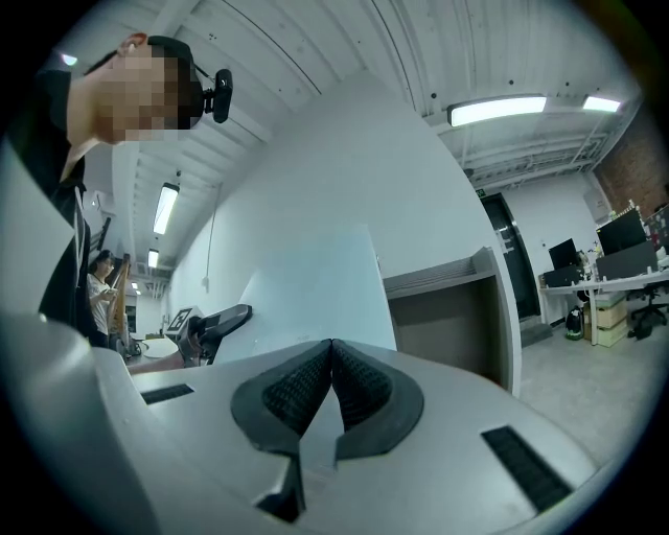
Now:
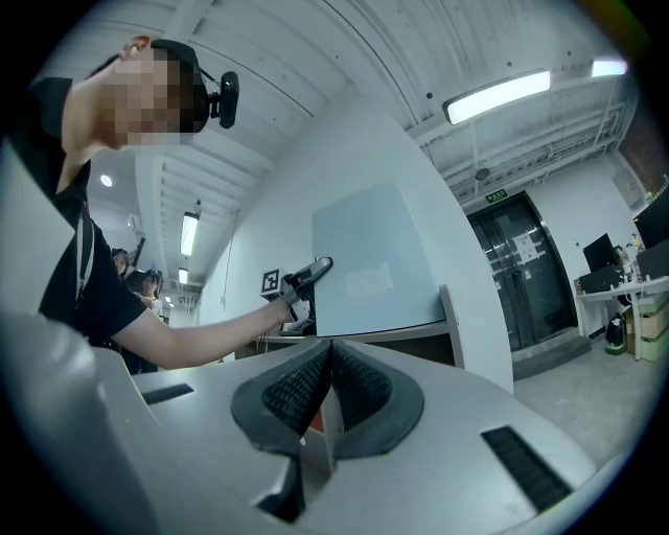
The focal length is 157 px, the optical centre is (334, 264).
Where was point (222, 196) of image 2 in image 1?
[205, 168]
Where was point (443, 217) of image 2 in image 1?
[466, 202]
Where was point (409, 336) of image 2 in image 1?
[466, 281]
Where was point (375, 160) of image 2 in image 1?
[403, 146]
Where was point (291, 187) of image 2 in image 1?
[299, 160]
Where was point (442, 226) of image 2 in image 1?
[465, 208]
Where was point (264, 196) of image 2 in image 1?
[261, 169]
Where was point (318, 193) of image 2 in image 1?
[338, 168]
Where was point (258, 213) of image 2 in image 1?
[253, 186]
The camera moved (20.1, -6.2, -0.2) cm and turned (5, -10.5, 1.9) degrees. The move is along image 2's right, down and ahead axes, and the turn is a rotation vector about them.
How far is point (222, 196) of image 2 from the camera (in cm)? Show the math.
Same point in image 1: (205, 168)
Lens distortion: too large to triangulate
Estimated depth ≈ 170.1 cm
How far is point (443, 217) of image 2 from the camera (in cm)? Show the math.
Same point in image 1: (466, 202)
Lens distortion: too large to triangulate
Estimated depth ≈ 31.7 cm
